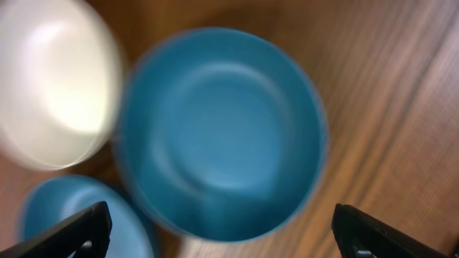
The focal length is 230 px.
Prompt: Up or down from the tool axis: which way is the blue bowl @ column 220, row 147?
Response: down

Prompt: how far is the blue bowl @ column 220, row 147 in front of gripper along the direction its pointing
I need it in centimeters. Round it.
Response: 16 centimeters

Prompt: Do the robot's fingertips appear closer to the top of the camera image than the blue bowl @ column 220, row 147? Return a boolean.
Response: false

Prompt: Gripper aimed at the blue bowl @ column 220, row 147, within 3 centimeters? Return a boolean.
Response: false

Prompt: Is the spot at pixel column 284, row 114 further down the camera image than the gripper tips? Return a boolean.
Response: false

